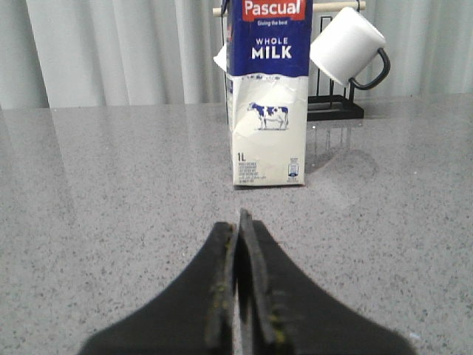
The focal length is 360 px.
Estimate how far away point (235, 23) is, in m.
0.32
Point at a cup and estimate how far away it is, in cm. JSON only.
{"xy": [349, 44], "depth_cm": 52.3}
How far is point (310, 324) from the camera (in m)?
0.06
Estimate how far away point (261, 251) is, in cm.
9.5
